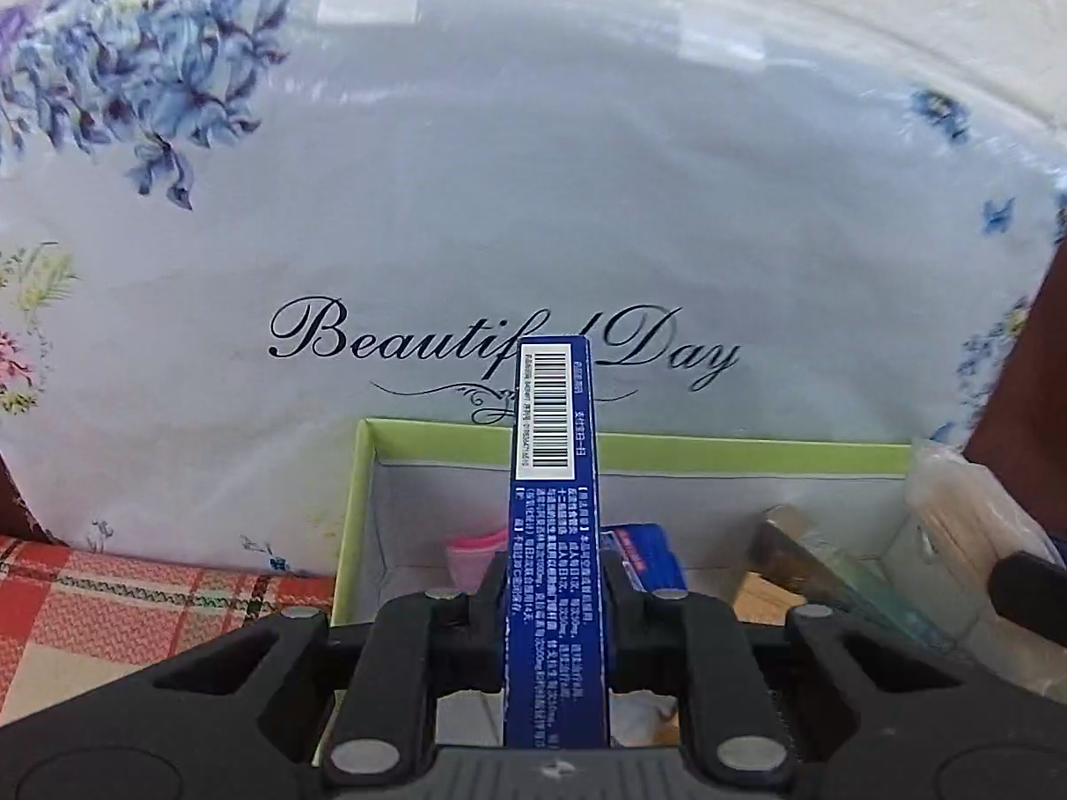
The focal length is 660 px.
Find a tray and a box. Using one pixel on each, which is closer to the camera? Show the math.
Tray: pixel (742, 447), depth: about 26.6 cm
Box: pixel (557, 542), depth: about 11.7 cm
Comparison: 11.7 < 26.6
Closer: box
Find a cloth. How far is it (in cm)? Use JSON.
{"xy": [38, 604], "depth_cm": 23.4}
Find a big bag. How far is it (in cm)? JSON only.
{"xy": [478, 208], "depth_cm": 20.0}
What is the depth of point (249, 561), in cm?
28.9
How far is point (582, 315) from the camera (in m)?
0.23
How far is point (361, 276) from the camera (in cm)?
20.8
